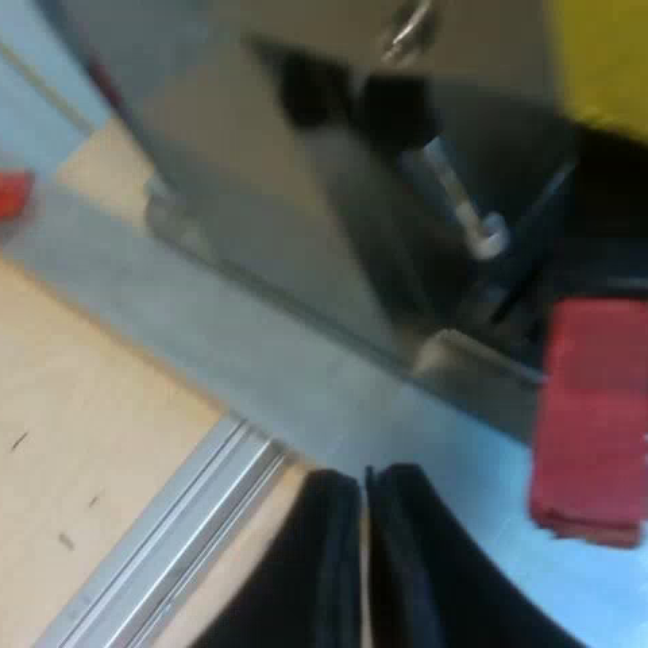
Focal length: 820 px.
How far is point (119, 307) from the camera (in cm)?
40.2
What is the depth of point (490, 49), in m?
0.159
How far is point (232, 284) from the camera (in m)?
0.388
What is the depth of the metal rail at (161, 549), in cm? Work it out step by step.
Actual span ≈ 3.8 cm
Endpoints: (132, 525), (197, 579)
Apparent span = √((197 - 132)² + (579 - 525)²) = 85 px
Distance from the camera = focal length · actual span / apparent span = 820 · 3.8 / 85 = 36.7 cm
